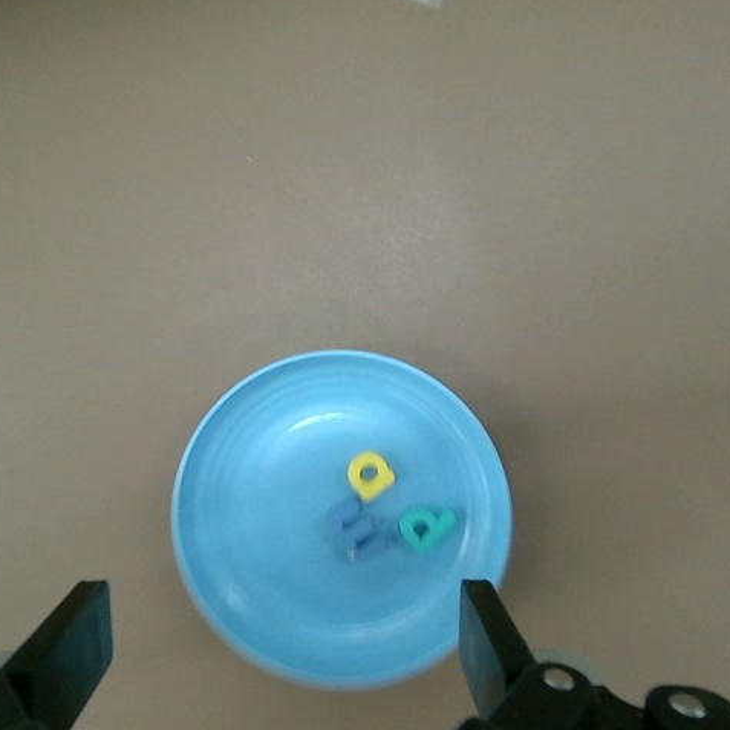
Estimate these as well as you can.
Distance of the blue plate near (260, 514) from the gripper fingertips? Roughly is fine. Around 21 cm.
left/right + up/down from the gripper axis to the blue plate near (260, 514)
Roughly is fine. 3 cm to the left and 5 cm down.
